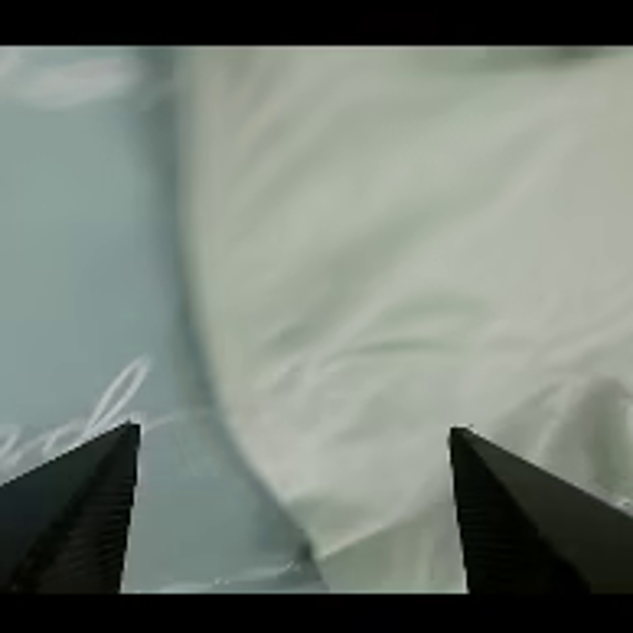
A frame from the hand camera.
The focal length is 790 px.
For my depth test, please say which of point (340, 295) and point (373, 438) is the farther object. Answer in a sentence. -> Comparing point (340, 295) with point (373, 438), the object at greater depth is point (373, 438).
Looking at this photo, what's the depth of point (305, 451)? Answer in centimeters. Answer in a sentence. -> The range from the camera to point (305, 451) is 30.7 cm.
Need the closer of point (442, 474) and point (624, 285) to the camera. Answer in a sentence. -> Between point (442, 474) and point (624, 285), the one closer to the camera is point (624, 285).
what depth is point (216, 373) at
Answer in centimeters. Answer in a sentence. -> From where the picture was taken, point (216, 373) is about 25.8 cm away.
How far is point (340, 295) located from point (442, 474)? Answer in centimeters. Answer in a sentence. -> The segment joining point (340, 295) and point (442, 474) has a length of 13.9 cm.
